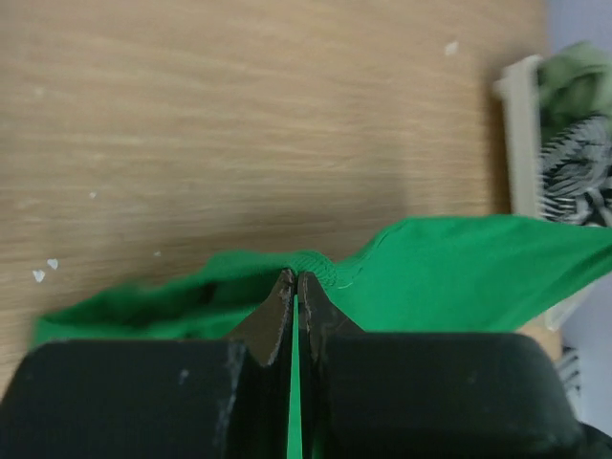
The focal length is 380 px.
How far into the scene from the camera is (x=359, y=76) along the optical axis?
0.390 meters

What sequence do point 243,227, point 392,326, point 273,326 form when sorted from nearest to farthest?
point 273,326, point 392,326, point 243,227

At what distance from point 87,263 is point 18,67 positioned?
12.7cm

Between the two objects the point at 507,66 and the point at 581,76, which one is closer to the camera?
the point at 581,76

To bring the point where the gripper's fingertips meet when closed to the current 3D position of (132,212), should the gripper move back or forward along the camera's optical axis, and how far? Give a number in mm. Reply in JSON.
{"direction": "forward", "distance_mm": 114}

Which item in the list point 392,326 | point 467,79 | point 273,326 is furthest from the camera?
point 467,79

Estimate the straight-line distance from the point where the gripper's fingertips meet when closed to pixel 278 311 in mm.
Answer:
49

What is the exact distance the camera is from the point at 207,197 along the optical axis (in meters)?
0.295

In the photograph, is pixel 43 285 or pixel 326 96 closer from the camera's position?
pixel 43 285

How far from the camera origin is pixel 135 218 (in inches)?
10.43

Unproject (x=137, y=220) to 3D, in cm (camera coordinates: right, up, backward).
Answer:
(-12.1, 0.8, -26.6)

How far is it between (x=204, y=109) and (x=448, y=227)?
20.9 cm

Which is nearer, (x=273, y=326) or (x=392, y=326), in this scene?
(x=273, y=326)

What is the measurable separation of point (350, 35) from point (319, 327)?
372 millimetres

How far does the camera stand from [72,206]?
243 millimetres

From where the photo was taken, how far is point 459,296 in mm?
298

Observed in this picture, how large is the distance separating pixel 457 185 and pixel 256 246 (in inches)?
11.85

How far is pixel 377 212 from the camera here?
0.403 metres

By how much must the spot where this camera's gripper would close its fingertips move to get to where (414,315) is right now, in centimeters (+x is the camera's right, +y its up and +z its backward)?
(8.7, -4.6, -14.1)

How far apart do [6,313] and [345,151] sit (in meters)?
0.298

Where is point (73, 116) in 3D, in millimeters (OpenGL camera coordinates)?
(-153, 76, -243)

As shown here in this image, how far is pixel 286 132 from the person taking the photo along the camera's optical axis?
0.338 metres

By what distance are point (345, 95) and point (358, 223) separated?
0.130 m

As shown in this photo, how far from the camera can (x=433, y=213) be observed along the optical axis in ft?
1.504

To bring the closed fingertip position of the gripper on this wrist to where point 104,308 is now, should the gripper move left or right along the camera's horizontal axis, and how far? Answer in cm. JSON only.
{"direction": "left", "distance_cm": 13.0}

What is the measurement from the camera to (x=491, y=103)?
538mm

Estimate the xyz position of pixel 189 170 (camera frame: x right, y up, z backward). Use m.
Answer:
(-0.090, 0.047, -0.288)
